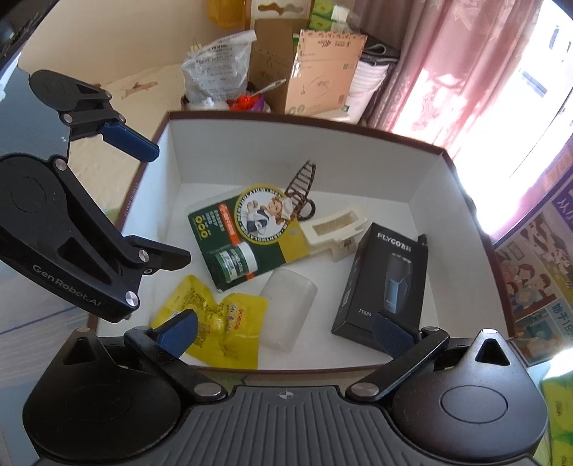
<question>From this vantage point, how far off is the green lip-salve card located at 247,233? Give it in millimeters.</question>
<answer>285 mm</answer>
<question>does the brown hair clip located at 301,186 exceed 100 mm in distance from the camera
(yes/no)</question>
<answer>Yes</answer>
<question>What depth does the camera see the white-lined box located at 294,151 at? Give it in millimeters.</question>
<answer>299 mm</answer>
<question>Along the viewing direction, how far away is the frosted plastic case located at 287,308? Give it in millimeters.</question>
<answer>259 mm</answer>
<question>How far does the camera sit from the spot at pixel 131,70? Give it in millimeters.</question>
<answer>1057 mm</answer>
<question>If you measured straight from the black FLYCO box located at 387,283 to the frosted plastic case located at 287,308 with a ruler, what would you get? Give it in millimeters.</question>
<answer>105 mm</answer>
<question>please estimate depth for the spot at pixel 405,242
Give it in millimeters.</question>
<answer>288 mm</answer>
